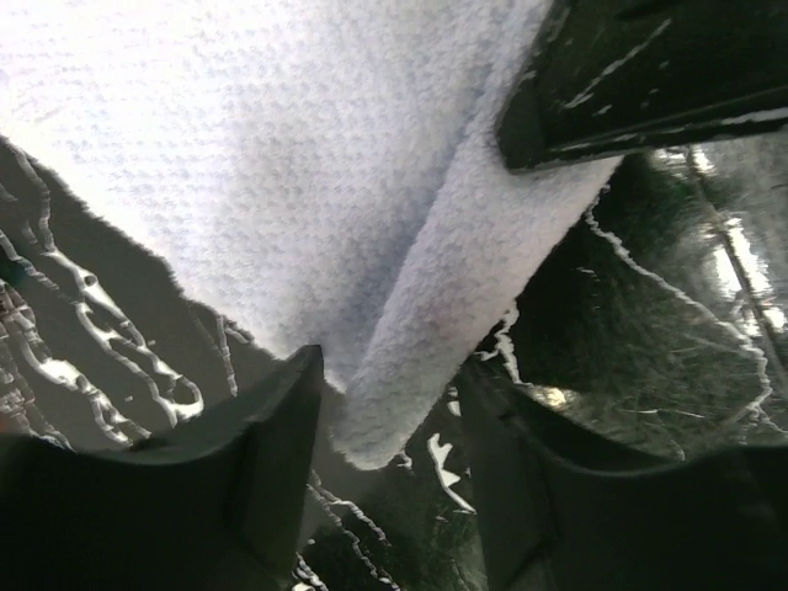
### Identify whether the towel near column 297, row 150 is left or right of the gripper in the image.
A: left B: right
A

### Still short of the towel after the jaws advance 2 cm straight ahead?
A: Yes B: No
A

